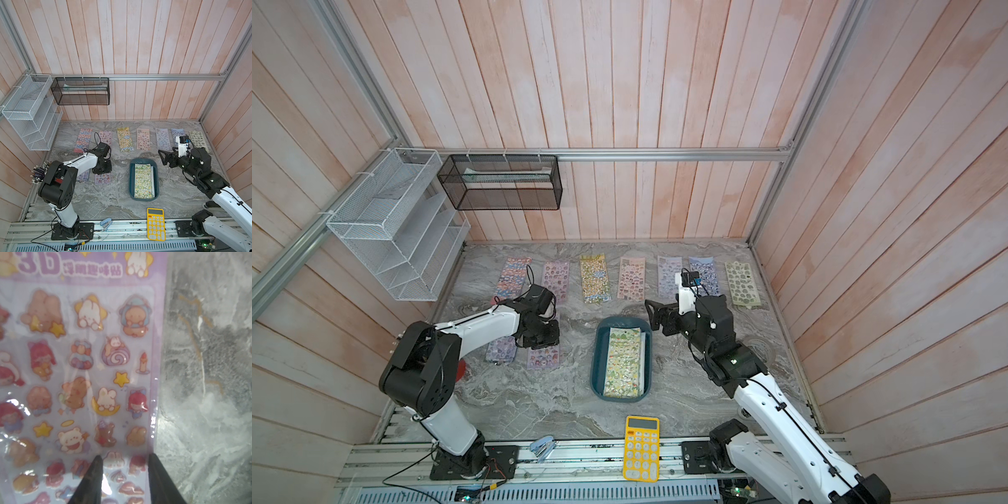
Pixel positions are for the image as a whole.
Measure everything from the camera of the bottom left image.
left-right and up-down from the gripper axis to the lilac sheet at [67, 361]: 1.2 inches left; 2.5 inches up.
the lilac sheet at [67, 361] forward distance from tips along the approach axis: 0.3 inches.
